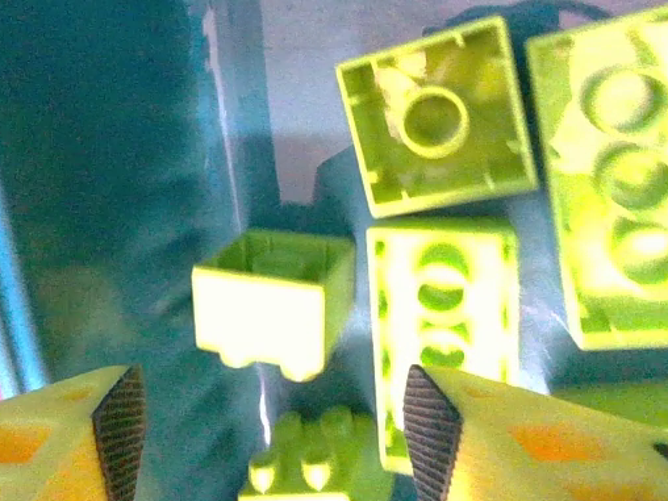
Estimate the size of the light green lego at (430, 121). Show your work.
Actual size: about 3.3 cm
Opposite edges: (352, 139), (520, 101)
Apparent size = sqrt((520 - 352)^2 + (139 - 101)^2) = 172 px
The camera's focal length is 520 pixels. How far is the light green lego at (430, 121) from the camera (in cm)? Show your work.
Distance from the camera = focal length * actual size / apparent size = 520 * 3.3 / 172 = 10.0 cm
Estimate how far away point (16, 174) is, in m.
0.093
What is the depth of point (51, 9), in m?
0.099
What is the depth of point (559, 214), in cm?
10.6
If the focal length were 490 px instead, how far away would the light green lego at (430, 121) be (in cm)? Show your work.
Distance from the camera = focal length * actual size / apparent size = 490 * 3.3 / 172 = 9.4 cm
